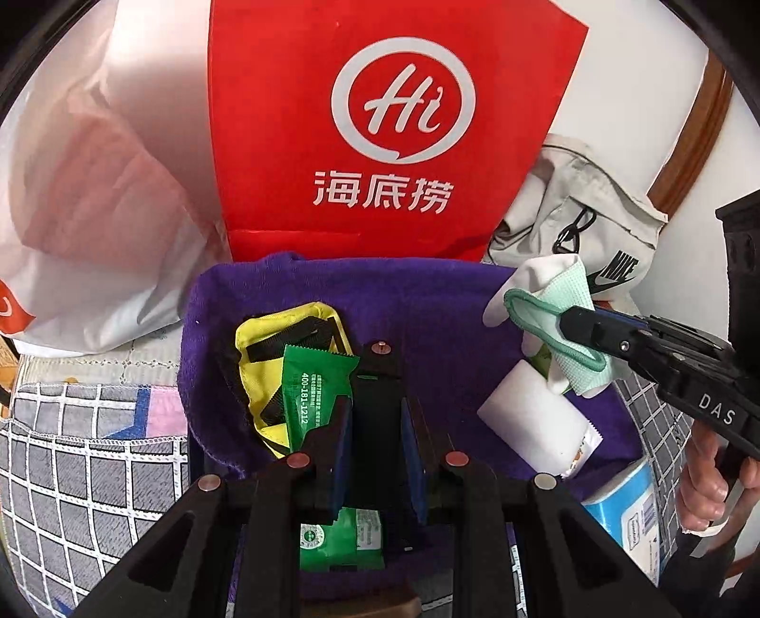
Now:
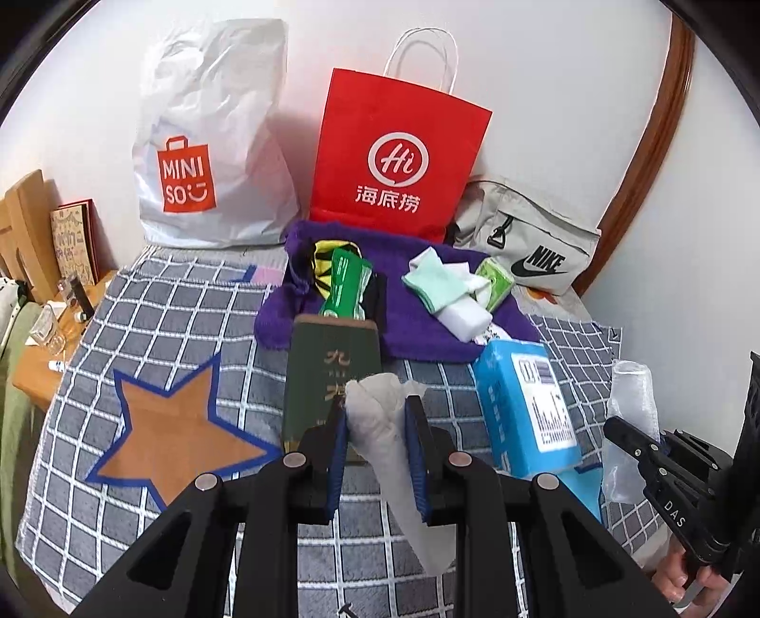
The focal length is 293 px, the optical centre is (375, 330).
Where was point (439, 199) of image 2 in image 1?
[490, 183]
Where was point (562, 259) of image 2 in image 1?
[635, 264]
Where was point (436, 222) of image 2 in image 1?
[481, 227]
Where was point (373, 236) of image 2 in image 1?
[359, 271]
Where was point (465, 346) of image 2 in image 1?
hidden
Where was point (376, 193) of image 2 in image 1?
[359, 183]
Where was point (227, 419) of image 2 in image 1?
out of view
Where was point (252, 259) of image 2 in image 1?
[144, 370]
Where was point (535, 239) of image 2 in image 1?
[615, 242]
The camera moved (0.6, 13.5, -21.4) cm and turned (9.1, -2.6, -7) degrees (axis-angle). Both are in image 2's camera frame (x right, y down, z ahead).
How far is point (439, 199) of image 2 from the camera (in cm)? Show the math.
In image 1: (490, 183)
Lens distortion: too large to triangulate
Depth by eye ≈ 41.0 cm
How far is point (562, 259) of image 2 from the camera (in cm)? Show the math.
In image 1: (635, 264)
Lens distortion: too large to triangulate
Depth by eye ≈ 47.7 cm
